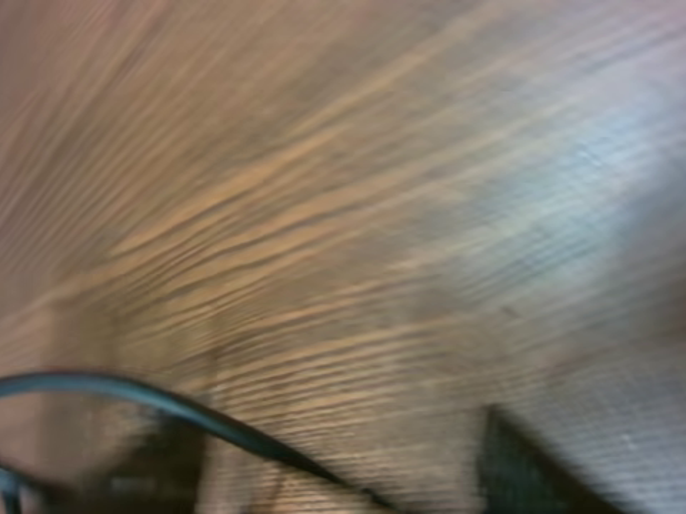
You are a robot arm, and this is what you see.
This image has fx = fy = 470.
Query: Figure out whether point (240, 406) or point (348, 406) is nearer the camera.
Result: Point (348, 406).
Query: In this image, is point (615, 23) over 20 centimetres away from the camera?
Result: Nope.
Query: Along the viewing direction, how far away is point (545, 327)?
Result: ~14.4 centimetres.
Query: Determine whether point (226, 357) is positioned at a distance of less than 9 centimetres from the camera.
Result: Nope.
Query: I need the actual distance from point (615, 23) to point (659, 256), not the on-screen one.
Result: ~6.8 centimetres.
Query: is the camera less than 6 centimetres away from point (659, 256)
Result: Nope.
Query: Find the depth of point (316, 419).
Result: ~19.4 centimetres.
